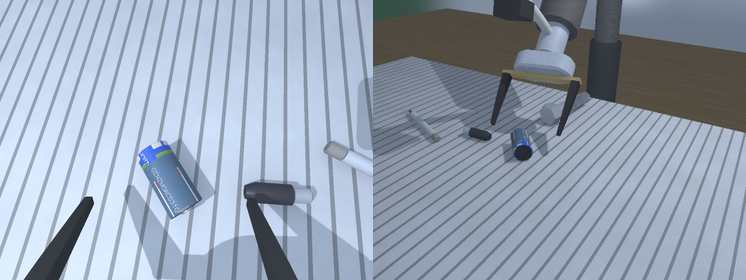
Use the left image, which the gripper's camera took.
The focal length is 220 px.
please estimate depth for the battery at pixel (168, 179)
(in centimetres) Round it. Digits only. 15
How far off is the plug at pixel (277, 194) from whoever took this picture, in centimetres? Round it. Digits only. 15
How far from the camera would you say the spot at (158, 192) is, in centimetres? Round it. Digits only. 15
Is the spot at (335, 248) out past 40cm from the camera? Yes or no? no
